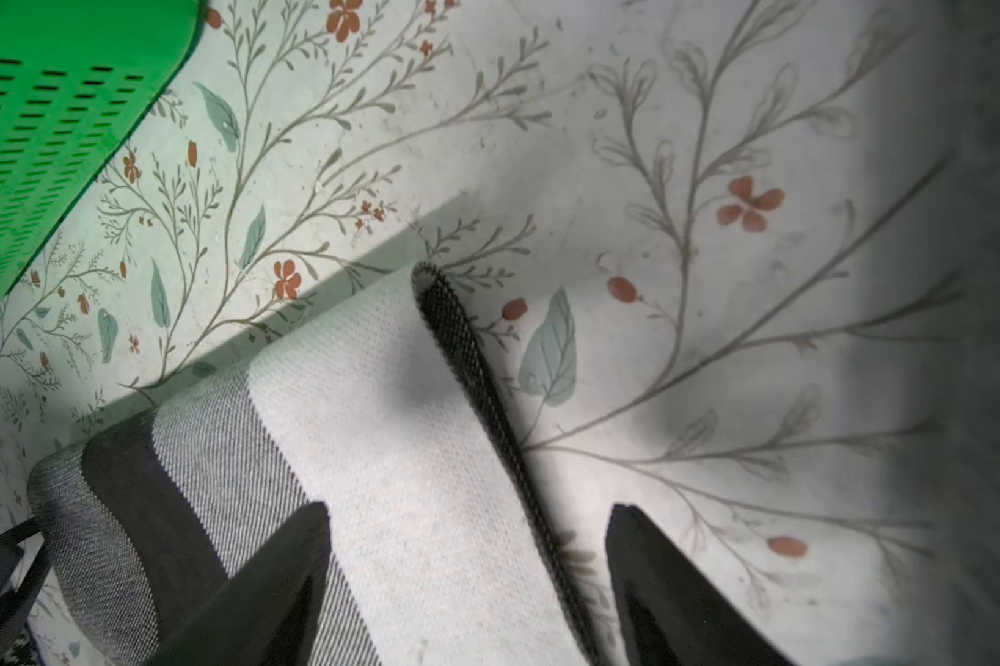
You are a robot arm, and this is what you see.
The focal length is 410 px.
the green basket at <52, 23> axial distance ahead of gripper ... 8.0 cm.
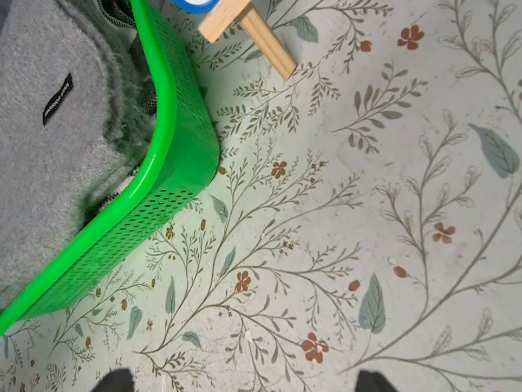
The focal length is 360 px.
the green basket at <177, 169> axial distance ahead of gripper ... 20.5 cm.
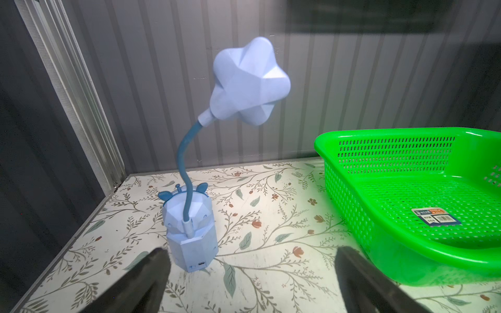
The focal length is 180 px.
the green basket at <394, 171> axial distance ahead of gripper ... 26.0 cm.
